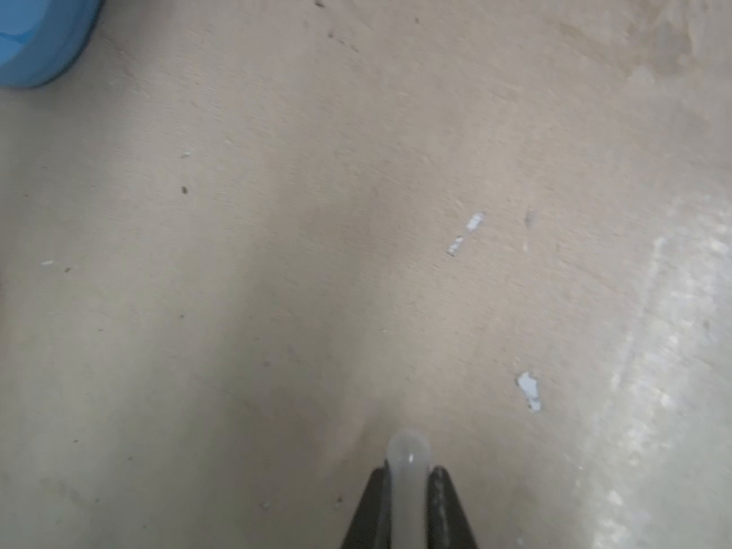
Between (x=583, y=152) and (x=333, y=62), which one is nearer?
(x=583, y=152)

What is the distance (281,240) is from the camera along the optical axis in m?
0.14

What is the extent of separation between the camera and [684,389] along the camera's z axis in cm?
9.6

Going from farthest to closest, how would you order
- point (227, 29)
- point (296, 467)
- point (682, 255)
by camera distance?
point (227, 29), point (296, 467), point (682, 255)

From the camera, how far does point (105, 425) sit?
0.539 feet

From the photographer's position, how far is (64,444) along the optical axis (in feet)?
0.56

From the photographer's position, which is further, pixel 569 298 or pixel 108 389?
pixel 108 389

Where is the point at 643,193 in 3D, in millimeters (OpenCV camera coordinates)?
(83, -23, 104)

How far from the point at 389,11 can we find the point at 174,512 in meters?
0.19

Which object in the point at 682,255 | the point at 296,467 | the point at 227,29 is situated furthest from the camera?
the point at 227,29

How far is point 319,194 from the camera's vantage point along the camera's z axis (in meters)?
0.14

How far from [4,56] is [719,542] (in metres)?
0.32

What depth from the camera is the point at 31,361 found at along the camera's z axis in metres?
0.18

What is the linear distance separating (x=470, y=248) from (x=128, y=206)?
14.1 cm

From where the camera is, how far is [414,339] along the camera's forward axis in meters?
0.12

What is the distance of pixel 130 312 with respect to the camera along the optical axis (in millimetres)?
165

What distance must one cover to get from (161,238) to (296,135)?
2.67 inches

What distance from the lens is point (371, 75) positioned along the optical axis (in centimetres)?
13.8

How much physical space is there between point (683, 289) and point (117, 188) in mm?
211

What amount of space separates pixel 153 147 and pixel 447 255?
0.13 metres

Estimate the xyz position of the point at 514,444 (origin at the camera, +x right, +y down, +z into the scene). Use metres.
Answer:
(0.045, 0.048, 0.110)

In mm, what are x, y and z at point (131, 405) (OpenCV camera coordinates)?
(-90, 48, 161)

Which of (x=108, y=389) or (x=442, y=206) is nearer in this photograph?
(x=442, y=206)
